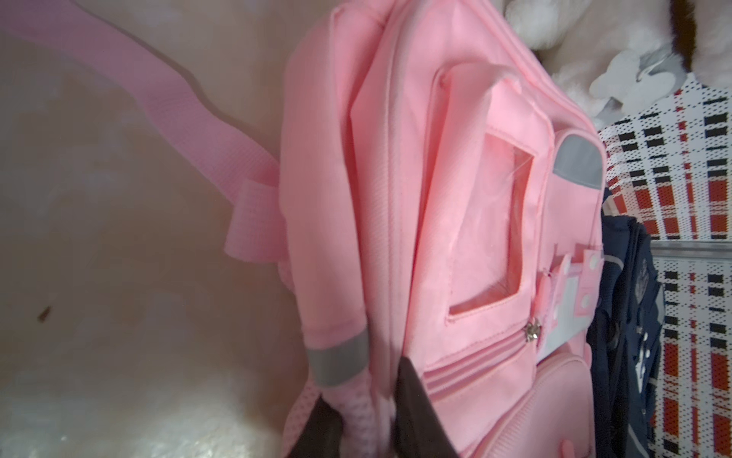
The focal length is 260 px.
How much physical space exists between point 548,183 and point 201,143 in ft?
0.724

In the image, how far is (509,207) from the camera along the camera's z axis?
16.6 centimetres

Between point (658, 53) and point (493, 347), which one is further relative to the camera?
point (658, 53)

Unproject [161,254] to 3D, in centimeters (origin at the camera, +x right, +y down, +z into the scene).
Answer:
(-7.9, 1.0, 9.8)

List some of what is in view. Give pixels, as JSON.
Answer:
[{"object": "grey reflective band", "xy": [337, 362]}]

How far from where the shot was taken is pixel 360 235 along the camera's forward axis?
81 millimetres

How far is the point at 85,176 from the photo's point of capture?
3.41 inches

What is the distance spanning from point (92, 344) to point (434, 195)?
0.425 feet

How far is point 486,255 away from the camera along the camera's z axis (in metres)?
0.145

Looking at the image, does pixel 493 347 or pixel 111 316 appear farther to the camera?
pixel 493 347

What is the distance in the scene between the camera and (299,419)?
83 millimetres

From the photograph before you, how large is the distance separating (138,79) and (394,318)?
123mm

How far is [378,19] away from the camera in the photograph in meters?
0.091

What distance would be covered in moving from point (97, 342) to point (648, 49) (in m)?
0.381

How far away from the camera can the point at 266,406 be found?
12.0 cm

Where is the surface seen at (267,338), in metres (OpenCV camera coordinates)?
(-0.047, 0.049, 0.121)

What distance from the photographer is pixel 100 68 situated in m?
0.089

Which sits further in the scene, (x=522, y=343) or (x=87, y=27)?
(x=522, y=343)
